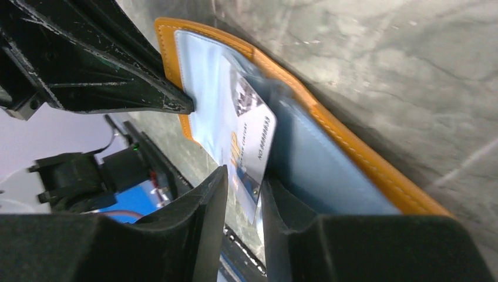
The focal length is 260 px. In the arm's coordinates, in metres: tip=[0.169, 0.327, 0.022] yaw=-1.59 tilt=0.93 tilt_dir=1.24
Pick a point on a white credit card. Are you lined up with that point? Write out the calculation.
White credit card: pixel (248, 117)
Going straight down, the gripper lands at: (243, 171)
Offset right in the picture ≈ 0.006 m
Offset up in the picture ≈ 0.041 m
Picture right, in the arm's axes = (cos(yaw), sin(yaw)) = (cos(-1.59), sin(-1.59)) = (-0.019, -1.000)
Picture up, in the arm's axes = (-sin(yaw), cos(yaw)) = (1.000, -0.019)
Move = offset right × picture right + offset up × picture up = 0.006 × (-0.019, -1.000) + 0.041 × (1.000, -0.019) = (0.041, -0.007) m
Target = tip + move = (0.169, 0.327) + (0.041, -0.007) = (0.210, 0.320) m
Length of the move = √(0.041² + (-0.007)²) = 0.042 m
Lined up (within 0.02 m)? 0.042 ≥ 0.02, so no
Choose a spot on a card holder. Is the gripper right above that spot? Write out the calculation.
Card holder: pixel (388, 184)
Going straight down, the gripper lands at: (243, 171)
Offset right in the picture ≈ 0.071 m
Offset up in the picture ≈ 0.041 m (as if seen from straight overhead; perspective puts the point's pixel below the landing spot)
Picture right, in the arm's axes = (cos(yaw), sin(yaw)) = (cos(-1.59), sin(-1.59)) = (-0.019, -1.000)
Picture up, in the arm's axes = (-sin(yaw), cos(yaw)) = (1.000, -0.019)
Move = offset right × picture right + offset up × picture up = 0.071 × (-0.019, -1.000) + 0.041 × (1.000, -0.019) = (0.040, -0.072) m
Target = tip + move = (0.169, 0.327) + (0.040, -0.072) = (0.209, 0.255) m
Length of the move = √(0.040² + (-0.072)²) = 0.082 m
Lined up (within 0.02 m)? 0.082 ≥ 0.02, so no
